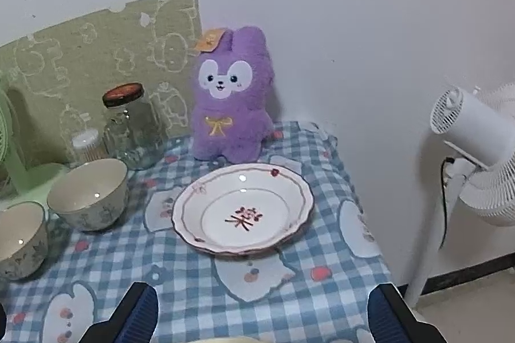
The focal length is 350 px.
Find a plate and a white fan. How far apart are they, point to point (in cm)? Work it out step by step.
Plate: pixel (237, 210), depth ≈ 47.2 cm
White fan: pixel (511, 135), depth ≈ 51.0 cm
Offset in the image plane ≈ 49.6 cm
Depth offset = 51.0 - 47.2 = 3.8 cm
Distance = √(offset in the image plane² + depth offset²) = √(49.6² + 3.8²) = 49.7 cm
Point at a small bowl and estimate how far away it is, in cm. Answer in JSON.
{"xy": [5, 236], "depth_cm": 41.8}
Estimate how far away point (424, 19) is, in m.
0.579
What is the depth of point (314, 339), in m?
0.314
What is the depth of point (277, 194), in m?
0.483
